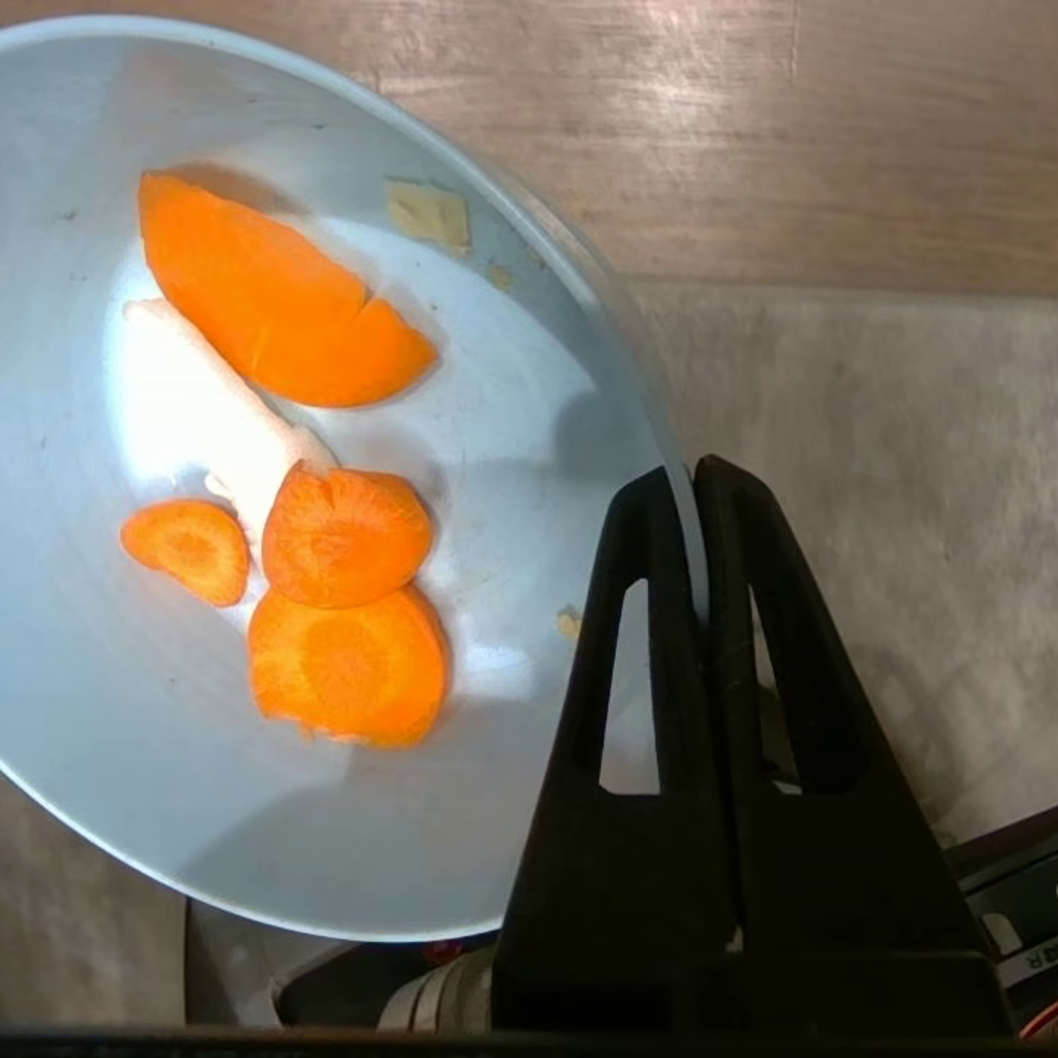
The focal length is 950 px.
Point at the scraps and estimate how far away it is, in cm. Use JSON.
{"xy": [316, 573], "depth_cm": 14.3}
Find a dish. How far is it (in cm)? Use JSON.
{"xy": [21, 487], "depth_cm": 14.3}
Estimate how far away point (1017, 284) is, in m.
0.722
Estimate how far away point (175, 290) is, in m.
0.133
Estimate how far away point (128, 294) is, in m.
0.141
